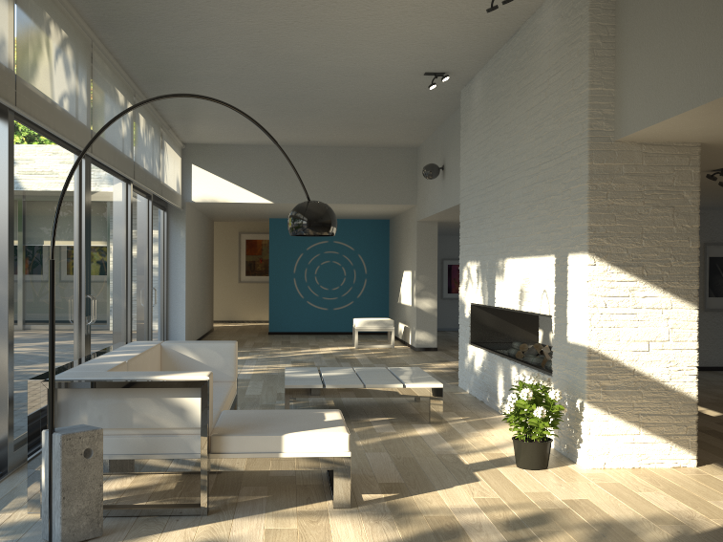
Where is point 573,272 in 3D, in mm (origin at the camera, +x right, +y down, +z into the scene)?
(1318, 12, 5272)

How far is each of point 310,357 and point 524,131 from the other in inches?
236

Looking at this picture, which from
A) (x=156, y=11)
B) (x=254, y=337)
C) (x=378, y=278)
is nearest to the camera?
(x=156, y=11)

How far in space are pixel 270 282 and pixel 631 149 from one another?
1143cm

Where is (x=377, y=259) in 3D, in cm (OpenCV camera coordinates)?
(31, -22, 1615)

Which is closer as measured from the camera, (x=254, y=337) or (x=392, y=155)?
(x=392, y=155)

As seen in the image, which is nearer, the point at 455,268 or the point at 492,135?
the point at 492,135

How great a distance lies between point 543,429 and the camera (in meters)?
5.03

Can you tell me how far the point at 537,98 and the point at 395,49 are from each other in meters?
1.60

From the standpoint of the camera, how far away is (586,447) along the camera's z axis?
5.04 meters

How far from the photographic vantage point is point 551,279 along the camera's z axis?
5.72m

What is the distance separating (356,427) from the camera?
6.34 m

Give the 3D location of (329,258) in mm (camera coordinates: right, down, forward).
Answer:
(-617, -234, 16064)

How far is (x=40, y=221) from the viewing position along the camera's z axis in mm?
5569

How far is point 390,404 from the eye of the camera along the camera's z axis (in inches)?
294

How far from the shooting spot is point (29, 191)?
5321 millimetres

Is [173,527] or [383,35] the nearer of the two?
[173,527]

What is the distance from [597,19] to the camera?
5.05 m

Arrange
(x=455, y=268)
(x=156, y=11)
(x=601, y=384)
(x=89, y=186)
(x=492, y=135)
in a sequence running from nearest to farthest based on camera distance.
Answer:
(x=601, y=384) < (x=156, y=11) < (x=89, y=186) < (x=492, y=135) < (x=455, y=268)

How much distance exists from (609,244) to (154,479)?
2.97 meters

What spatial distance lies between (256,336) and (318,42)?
9333 mm

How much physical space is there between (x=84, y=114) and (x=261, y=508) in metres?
3.70

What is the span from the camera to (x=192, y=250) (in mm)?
13327
